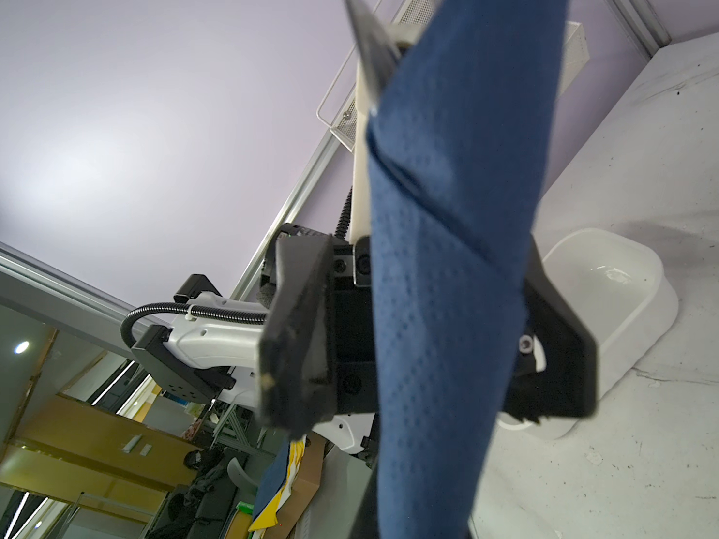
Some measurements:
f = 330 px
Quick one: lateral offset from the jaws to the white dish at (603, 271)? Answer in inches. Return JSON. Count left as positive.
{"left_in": -10.3}
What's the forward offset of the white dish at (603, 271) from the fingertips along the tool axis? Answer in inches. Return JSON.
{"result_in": 12.7}
